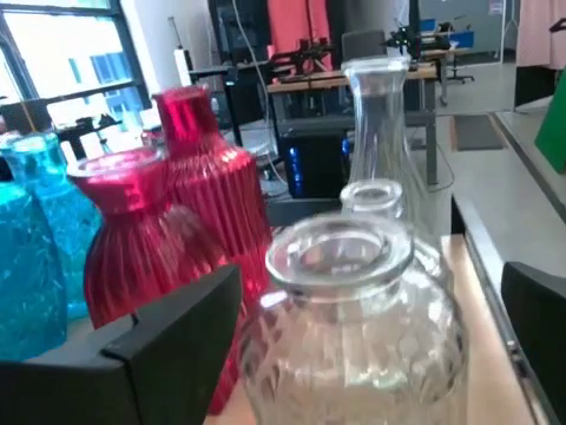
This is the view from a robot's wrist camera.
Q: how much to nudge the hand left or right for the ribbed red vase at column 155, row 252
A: 79 millimeters to the left
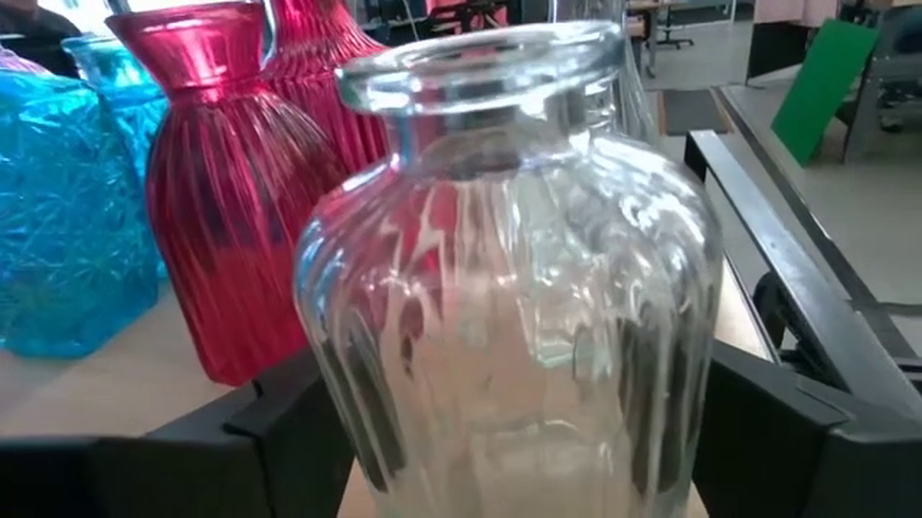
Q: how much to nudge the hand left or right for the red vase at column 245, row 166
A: 70 millimeters to the left
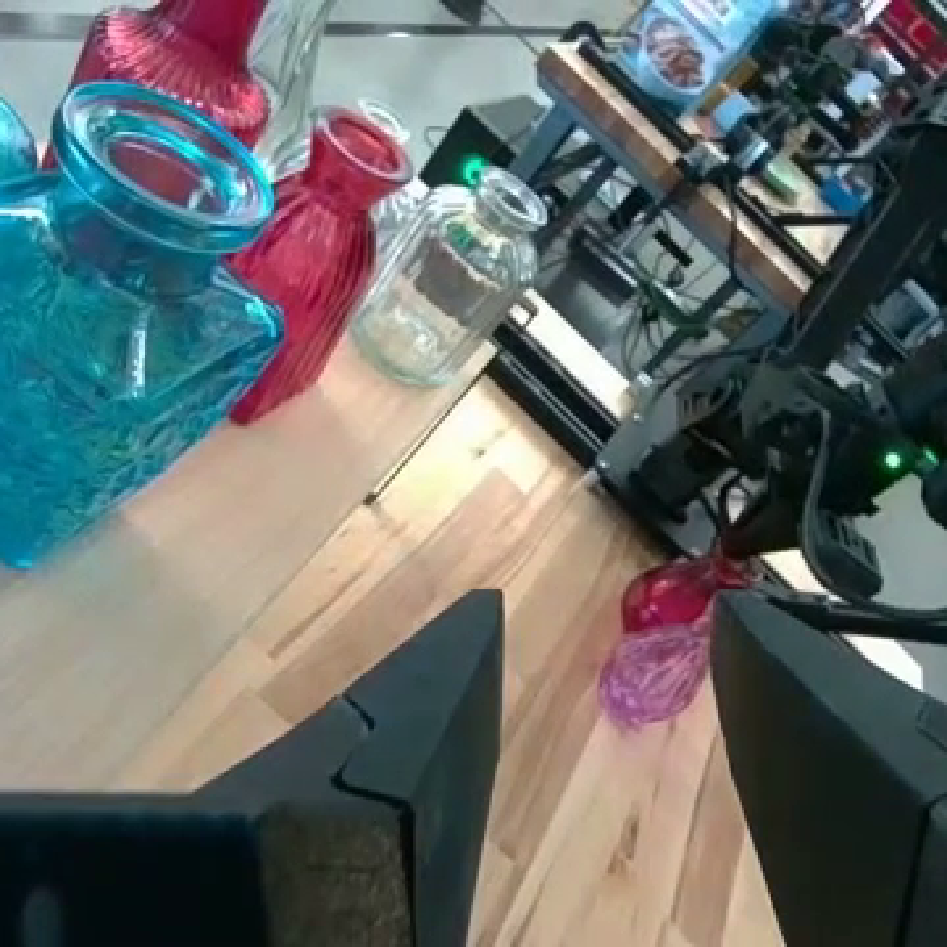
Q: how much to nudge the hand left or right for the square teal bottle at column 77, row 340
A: 114 millimeters to the left
